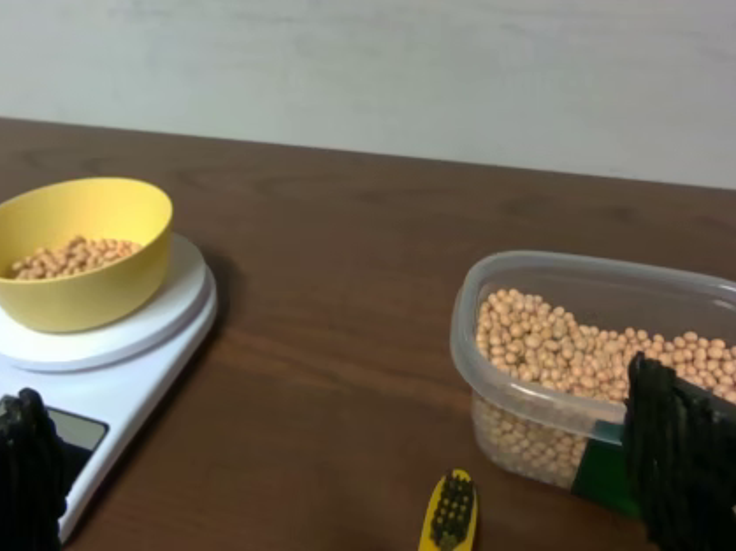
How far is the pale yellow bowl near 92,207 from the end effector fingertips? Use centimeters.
33.6
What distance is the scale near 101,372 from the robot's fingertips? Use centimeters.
25.7
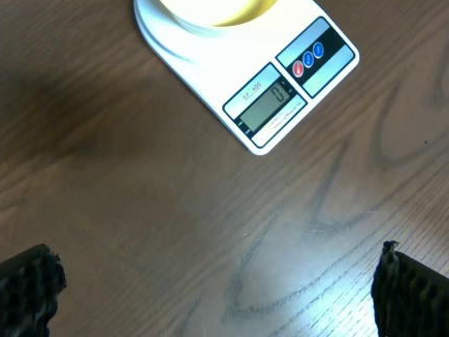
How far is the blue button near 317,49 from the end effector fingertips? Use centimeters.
29.4
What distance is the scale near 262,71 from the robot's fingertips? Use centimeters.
26.0
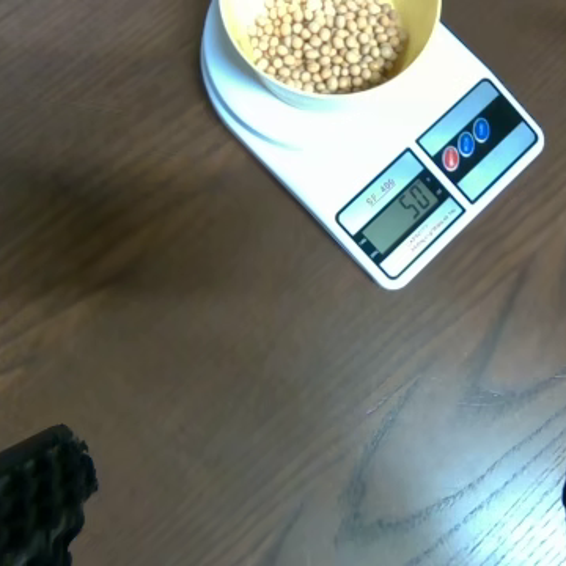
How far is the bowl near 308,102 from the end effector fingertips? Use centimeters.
22.9
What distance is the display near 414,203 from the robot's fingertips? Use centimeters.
25.3
